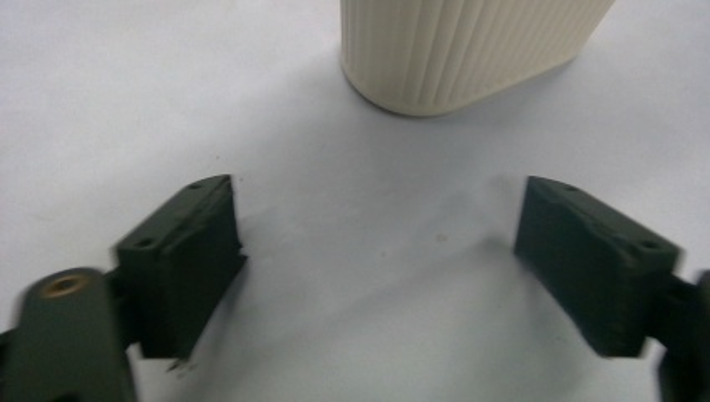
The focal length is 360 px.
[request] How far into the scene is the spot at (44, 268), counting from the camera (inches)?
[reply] 4.0 inches
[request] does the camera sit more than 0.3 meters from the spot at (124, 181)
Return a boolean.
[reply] False
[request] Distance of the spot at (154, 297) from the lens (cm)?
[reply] 6.4 centimeters
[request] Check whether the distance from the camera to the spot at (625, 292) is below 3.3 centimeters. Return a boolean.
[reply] False
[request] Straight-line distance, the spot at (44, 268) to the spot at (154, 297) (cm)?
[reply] 6.5 centimeters
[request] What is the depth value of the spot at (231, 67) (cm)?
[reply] 13.5 centimeters
